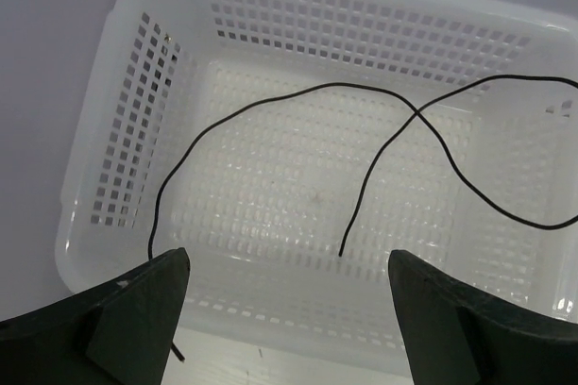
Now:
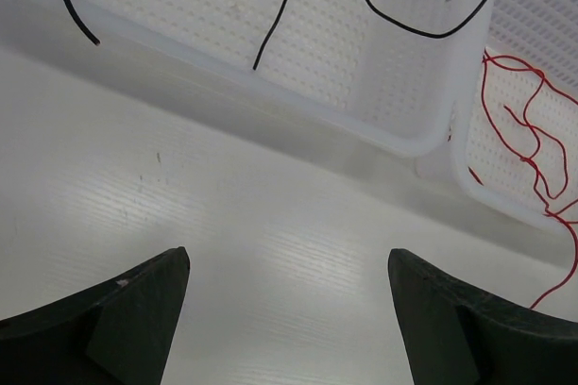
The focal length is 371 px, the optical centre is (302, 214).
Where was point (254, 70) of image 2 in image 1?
[340, 257]
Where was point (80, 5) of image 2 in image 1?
hidden
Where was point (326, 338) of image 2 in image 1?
out of view
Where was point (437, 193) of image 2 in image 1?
hidden
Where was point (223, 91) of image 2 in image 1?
[312, 282]
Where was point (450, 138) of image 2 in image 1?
hidden
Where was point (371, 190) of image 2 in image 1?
hidden
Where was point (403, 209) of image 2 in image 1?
hidden
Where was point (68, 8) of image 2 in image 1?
hidden
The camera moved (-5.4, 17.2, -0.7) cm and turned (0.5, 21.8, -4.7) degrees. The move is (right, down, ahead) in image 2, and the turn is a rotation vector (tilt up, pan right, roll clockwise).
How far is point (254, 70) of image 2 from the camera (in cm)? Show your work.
Same point in image 1: (340, 257)
Lens distortion: small
Without the rotation = (340, 257) rotated by (-0.5, -21.8, 4.7) degrees = (192, 259)
Shift in y = 259 - 70 = 189 px
Pixels from centre = 259 - 214 = 45 px
Depth = (focal length * move down - pixels from centre * move ahead) / shift = (371 * 17.2 - 45 * (-0.7)) / 189 = (6381.2 - (-31.5)) / 189 = 6412.7 / 189 = 33.9 cm
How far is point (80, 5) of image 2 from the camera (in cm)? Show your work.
Same point in image 1: hidden, so can't triangulate
Depth ≈ 20.0 cm
